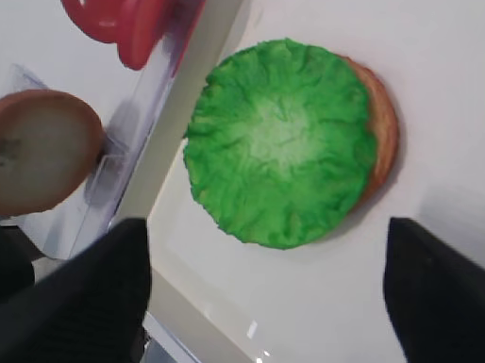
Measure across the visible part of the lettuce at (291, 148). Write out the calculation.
True size ~ 10.1 cm
Endpoints: (193, 110), (370, 179)
Size in the image = sqrt((370 - 193)**2 + (179 - 110)**2) = 190 px
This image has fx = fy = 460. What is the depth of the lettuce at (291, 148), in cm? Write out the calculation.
Distance from the camera = focal length * true size / size in the image = 460 * 10.1 / 190 = 24.5 cm
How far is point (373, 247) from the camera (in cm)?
25.2
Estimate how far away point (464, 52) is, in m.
0.229
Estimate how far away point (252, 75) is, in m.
0.233
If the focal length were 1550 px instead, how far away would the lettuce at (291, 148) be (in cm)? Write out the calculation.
Distance from the camera = focal length * true size / size in the image = 1550 * 10.1 / 190 = 82.4 cm
